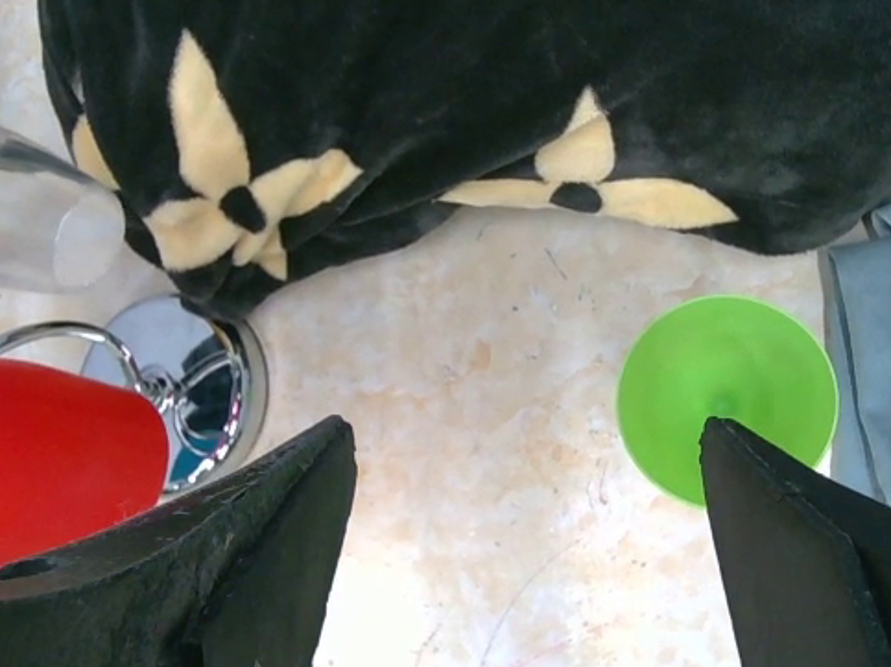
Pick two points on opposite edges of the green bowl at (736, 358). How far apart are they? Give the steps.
Real size ≈ 8.3 cm
Opposite edges: (620, 431), (826, 356)
Apparent size = sqrt((826 - 620)^2 + (431 - 356)^2) = 219 px
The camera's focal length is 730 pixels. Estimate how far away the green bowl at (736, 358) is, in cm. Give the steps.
Distance = focal length * real size / apparent size = 730 * 8.3 / 219 = 27.7 cm
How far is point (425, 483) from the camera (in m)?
0.471
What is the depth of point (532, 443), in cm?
45.9
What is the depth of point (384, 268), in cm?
49.7
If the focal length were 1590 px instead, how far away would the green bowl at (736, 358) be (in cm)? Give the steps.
Distance = focal length * real size / apparent size = 1590 * 8.3 / 219 = 60.3 cm
